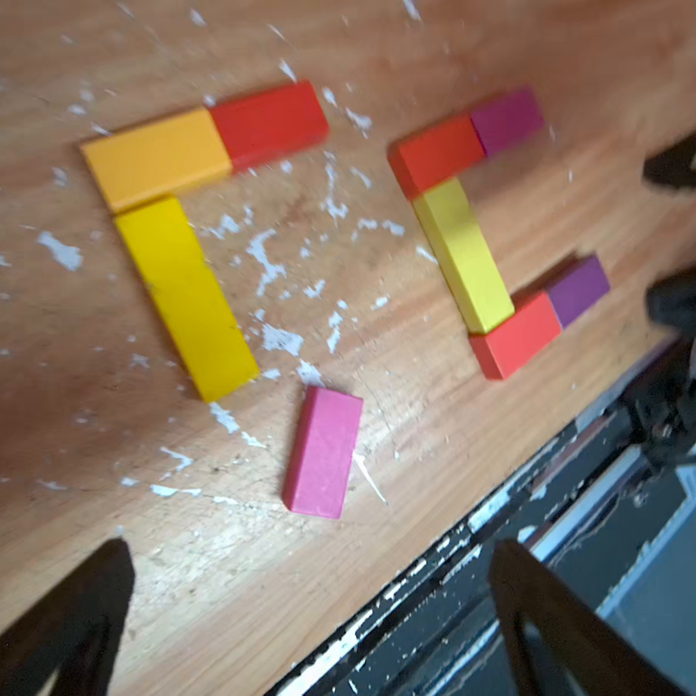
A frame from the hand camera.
Compute the distance from the fingertips to the yellow block @ (160,240).
A. 32 cm
B. 14 cm
-> B. 14 cm
Compute the distance from the fingertips to the pink block @ (315,486).
A. 11 cm
B. 5 cm
-> A. 11 cm
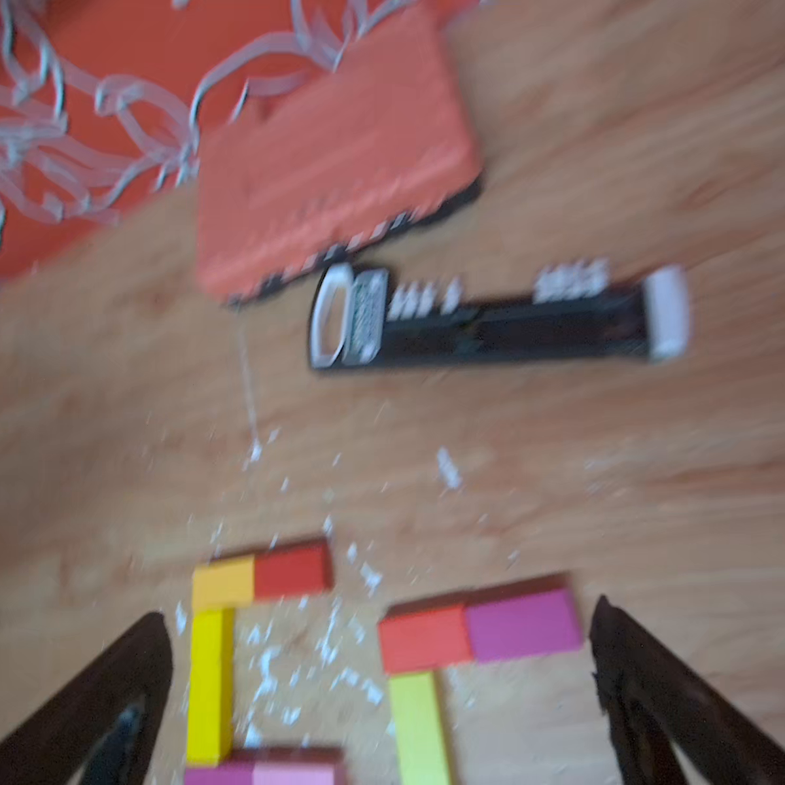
Compute the distance from the fingertips to the red block @ (423,639).
A. 20 cm
B. 43 cm
C. 4 cm
D. 9 cm
-> A. 20 cm
Compute the distance from the fingertips to the long yellow block @ (415,696).
A. 14 cm
B. 21 cm
-> B. 21 cm
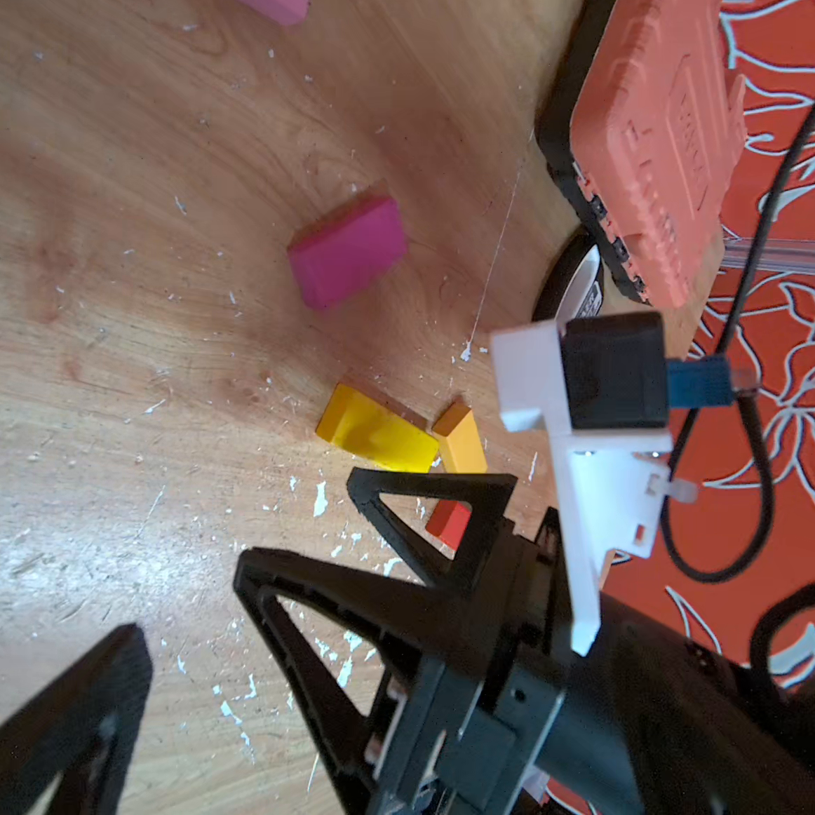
Compute the distance from the fingertips to the red block @ (450,515).
A. 69 cm
B. 42 cm
C. 26 cm
-> C. 26 cm
Compute the distance from the fingertips to the yellow block @ (357,424).
A. 17 cm
B. 28 cm
-> A. 17 cm
